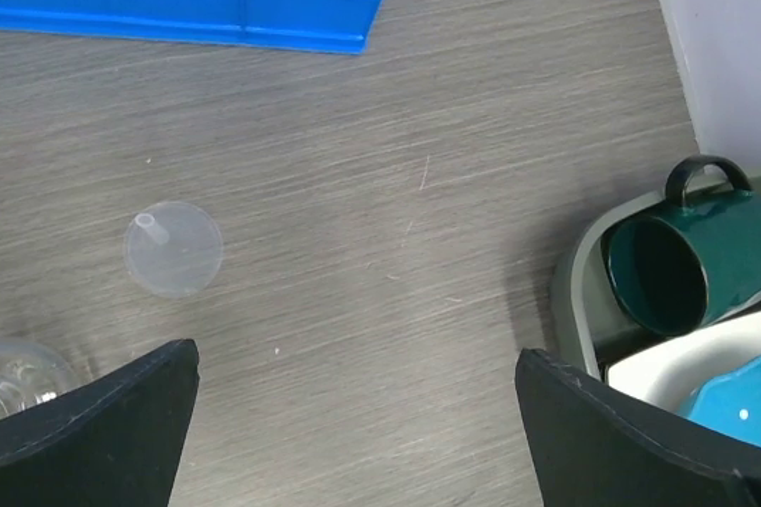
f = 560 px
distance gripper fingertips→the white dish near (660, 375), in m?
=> I'd put it at 0.324m.
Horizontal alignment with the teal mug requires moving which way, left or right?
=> Right, I think.
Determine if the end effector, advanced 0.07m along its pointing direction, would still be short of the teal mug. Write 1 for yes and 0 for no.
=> 1
